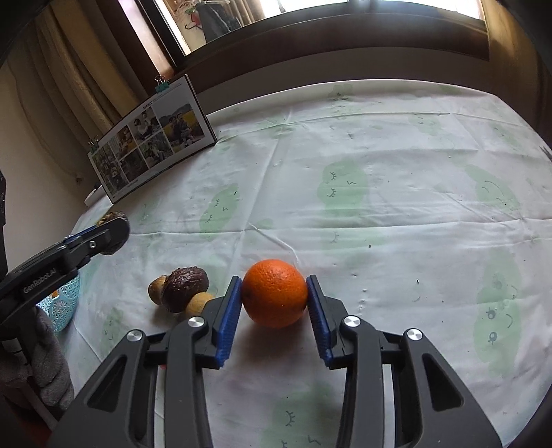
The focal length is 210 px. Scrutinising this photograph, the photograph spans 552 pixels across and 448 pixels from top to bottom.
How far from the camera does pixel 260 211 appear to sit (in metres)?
0.191

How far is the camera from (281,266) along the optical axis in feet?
0.376

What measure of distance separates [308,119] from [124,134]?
0.347m

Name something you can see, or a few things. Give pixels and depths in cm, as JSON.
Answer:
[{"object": "round orange", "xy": [274, 292], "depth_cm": 10.6}]

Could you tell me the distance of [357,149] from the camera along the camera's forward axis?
0.651 ft

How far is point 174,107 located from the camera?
11.75 inches

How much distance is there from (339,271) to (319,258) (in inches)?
0.66

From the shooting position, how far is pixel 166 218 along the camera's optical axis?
24.6 cm

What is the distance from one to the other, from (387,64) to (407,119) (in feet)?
1.370

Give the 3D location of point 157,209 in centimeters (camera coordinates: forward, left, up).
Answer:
(27.3, 16.9, 2.7)

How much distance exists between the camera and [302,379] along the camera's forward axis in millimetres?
95

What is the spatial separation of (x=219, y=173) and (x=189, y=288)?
0.563 ft

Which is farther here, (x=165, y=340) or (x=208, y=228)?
(x=208, y=228)

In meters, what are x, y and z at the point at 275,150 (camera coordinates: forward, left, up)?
(0.248, -0.001, 0.094)

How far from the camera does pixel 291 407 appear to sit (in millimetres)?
86

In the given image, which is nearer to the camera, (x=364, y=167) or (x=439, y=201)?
(x=439, y=201)

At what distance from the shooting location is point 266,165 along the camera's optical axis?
0.234m

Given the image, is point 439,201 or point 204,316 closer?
point 204,316
